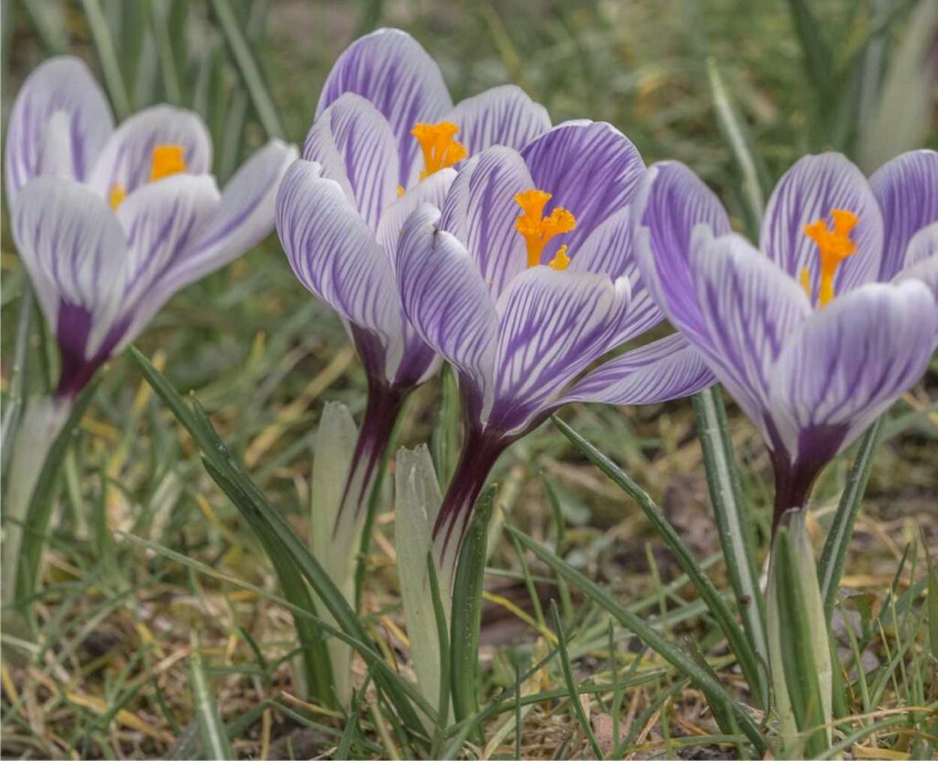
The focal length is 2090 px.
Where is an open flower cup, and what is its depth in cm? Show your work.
Position in the image: (370, 205)
Edges: (341, 517), (408, 37)
Size in the image = sqrt((408 - 341)^2 + (517 - 37)^2) = 485 px
Actual size: about 8.3 cm
Distance from the camera = focal length * actual size / size in the image = 2090 * 8.3 / 485 = 35.8 cm
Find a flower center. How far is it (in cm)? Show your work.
Position in the image: (829, 250)
Edges: (818, 305), (842, 208)
Size in the image = sqrt((842 - 818)^2 + (305 - 208)^2) = 100 px
Actual size: about 1.5 cm
Distance from the camera = focal length * actual size / size in the image = 2090 * 1.5 / 100 = 31.4 cm
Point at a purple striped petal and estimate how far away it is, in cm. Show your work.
Position in the image: (340, 262)
Edges: (290, 166), (396, 370)
Size in the image = sqrt((396 - 290)^2 + (370 - 166)^2) = 230 px
Actual size: about 3.7 cm
Distance from the camera = focal length * actual size / size in the image = 2090 * 3.7 / 230 = 33.6 cm
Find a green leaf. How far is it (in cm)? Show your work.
Position in the image: (282, 538)
Edges: (133, 347), (420, 730)
Size in the image = sqrt((420 - 133)^2 + (730 - 347)^2) = 479 px
Actual size: about 8.3 cm
Distance from the camera = focal length * actual size / size in the image = 2090 * 8.3 / 479 = 36.2 cm
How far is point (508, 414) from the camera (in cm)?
34.4
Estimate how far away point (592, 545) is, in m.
0.48
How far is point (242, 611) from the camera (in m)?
0.46
